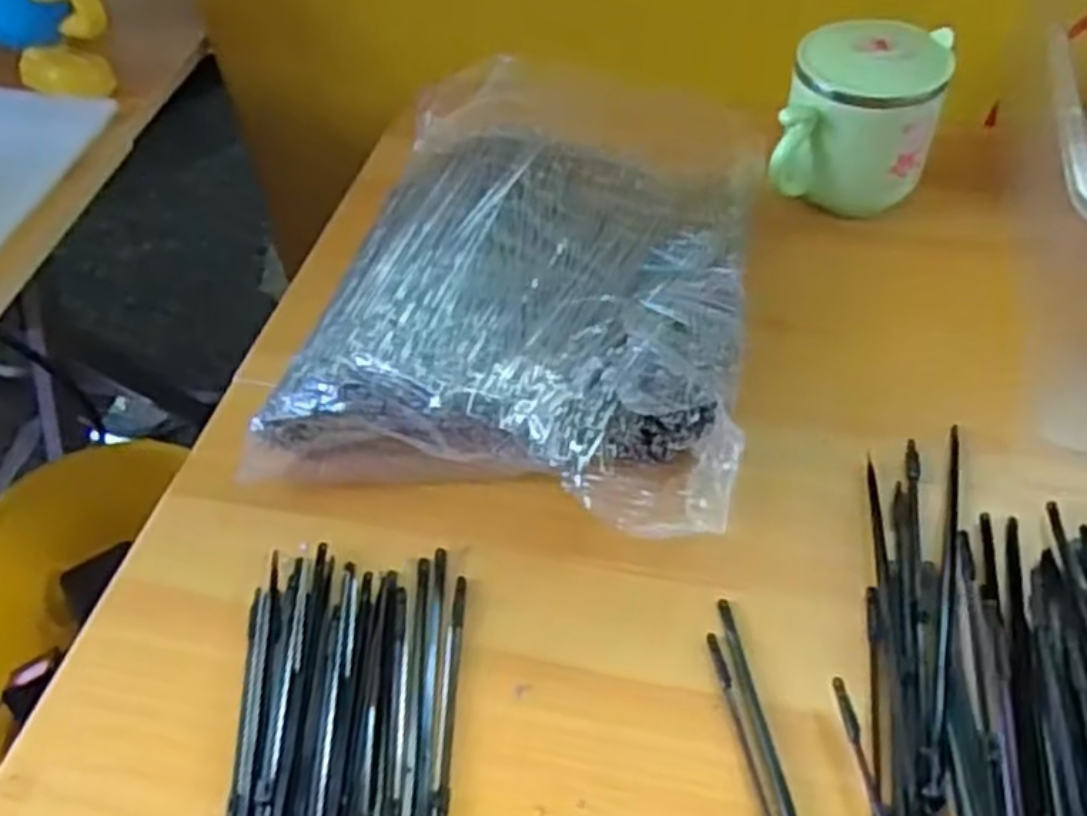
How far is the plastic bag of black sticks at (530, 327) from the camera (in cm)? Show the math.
Opposite edges: (249, 420), (735, 487)
Physical span ≈ 24.4 cm
Span in the image = √((735 − 249)² + (487 − 420)²) = 491 px
Focal length ≈ 970 px
Depth = focal length × physical span / span in the image = 970 × 24.4 / 491 = 48.2 cm
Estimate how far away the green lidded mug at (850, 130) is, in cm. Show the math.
Opposite edges: (861, 19), (861, 217)
Physical span ≈ 10.9 cm
Span in the image = 217 − 19 = 198 px
Depth = focal length × physical span / span in the image = 970 × 10.9 / 198 = 53.4 cm
